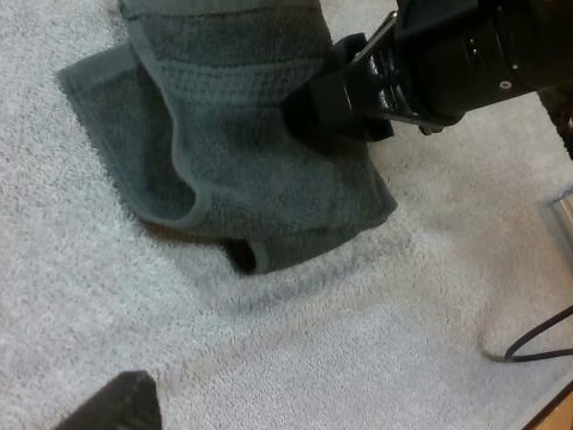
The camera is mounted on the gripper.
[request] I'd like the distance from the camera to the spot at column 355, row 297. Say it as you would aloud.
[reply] forty-four centimetres
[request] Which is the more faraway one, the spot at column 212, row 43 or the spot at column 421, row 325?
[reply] the spot at column 421, row 325
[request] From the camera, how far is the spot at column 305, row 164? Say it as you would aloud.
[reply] forty-two centimetres
